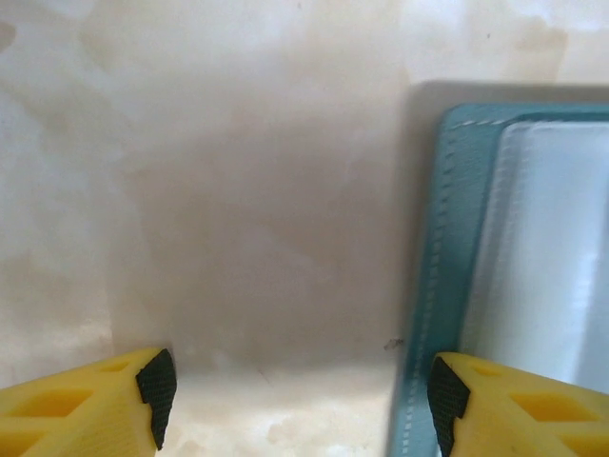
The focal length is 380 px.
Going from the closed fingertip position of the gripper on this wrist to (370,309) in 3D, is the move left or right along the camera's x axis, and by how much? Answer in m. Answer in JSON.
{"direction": "right", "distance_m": 0.017}

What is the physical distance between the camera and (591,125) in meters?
0.078

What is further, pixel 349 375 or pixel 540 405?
pixel 349 375

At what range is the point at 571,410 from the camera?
0.066 meters

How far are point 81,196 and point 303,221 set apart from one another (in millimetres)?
49

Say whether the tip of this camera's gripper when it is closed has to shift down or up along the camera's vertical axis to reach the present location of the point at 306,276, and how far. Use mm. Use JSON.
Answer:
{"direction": "up", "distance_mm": 24}

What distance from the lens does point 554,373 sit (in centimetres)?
9.9

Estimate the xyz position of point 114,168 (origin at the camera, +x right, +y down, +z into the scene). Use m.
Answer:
(-0.039, -0.013, 0.079)

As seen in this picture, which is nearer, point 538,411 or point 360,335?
point 538,411

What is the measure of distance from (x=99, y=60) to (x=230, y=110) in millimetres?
27

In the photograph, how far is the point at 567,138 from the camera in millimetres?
79

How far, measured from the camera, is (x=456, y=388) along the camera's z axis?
0.079 metres

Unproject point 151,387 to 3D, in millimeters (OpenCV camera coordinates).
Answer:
(-32, 34, 81)

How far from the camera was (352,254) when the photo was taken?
87 millimetres

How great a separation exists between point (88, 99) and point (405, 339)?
3.56 inches

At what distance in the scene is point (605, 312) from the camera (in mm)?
93

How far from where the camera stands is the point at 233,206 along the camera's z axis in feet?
0.271

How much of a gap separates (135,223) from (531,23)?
91 mm

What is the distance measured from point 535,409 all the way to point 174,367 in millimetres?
81

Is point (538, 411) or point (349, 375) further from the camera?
point (349, 375)

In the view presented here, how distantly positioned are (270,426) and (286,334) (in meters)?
0.030

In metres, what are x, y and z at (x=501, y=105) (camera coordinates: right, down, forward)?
(0.042, -0.026, 0.076)

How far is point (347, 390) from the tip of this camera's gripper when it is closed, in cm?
1.6

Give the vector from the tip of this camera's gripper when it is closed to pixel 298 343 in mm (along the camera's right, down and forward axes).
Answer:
(-1, -6, 1)

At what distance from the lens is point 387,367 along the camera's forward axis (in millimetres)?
98
